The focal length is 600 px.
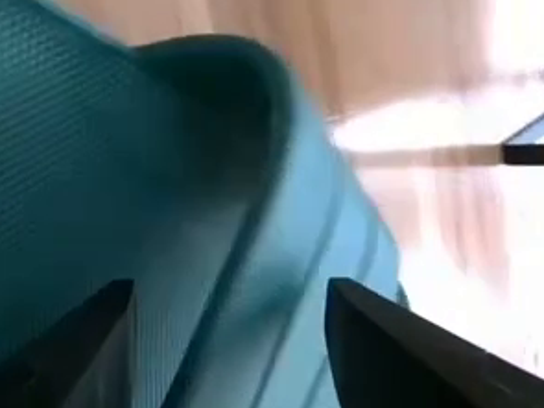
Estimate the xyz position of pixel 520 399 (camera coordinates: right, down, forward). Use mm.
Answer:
(26, 21, 68)

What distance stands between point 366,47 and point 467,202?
0.10 metres

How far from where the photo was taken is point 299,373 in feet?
0.40

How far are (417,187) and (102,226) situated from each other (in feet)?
0.52

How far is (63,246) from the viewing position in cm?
12.6

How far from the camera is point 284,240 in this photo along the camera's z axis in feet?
0.36

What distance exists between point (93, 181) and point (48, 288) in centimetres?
2.5

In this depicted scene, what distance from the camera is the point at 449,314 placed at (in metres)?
0.28

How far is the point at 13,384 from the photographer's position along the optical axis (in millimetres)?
64

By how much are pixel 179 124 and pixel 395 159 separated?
125mm

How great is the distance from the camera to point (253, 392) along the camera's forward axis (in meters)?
0.11

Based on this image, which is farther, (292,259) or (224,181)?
(224,181)

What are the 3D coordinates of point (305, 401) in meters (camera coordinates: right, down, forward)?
(0.006, 0.040, 0.124)

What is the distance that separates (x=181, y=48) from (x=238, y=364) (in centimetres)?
6.9

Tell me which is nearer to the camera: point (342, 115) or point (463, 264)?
point (342, 115)

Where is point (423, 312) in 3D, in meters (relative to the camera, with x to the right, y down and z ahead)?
(0.063, 0.046, 0.266)

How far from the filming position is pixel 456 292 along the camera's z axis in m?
0.29

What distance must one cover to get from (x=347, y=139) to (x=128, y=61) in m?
0.10

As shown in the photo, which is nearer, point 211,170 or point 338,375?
point 338,375

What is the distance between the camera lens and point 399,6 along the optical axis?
23.9 cm

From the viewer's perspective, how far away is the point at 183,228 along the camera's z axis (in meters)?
0.14

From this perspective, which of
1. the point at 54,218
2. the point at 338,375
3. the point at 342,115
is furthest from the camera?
the point at 342,115

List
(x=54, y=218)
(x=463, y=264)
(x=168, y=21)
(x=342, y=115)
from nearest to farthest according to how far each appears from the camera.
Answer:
(x=54, y=218) < (x=168, y=21) < (x=342, y=115) < (x=463, y=264)
